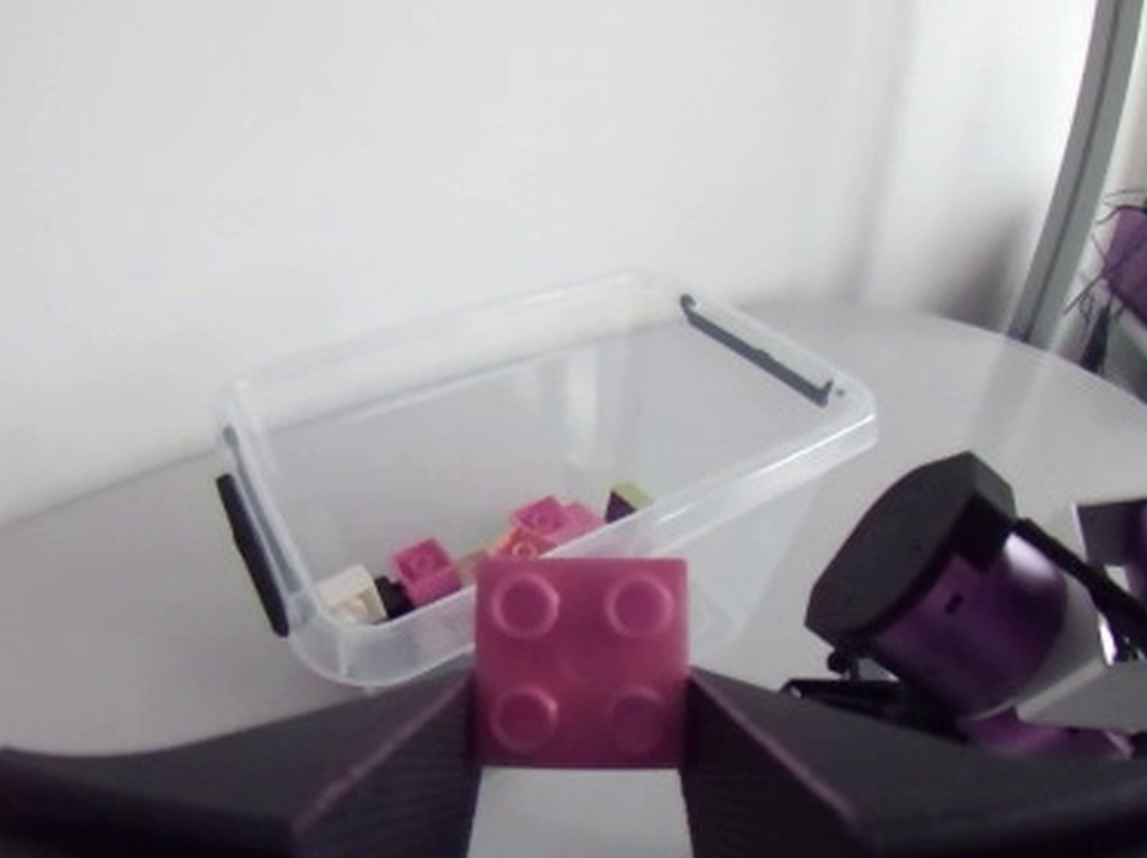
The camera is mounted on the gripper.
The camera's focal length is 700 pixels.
Question: Need the closer of the pink brick at [584, 617] and the container at [584, 387] to the camera.
Answer: the pink brick

Question: How wide should I open the fingers to get around the pink brick at [584, 617]?
Answer: approx. 30 millimetres

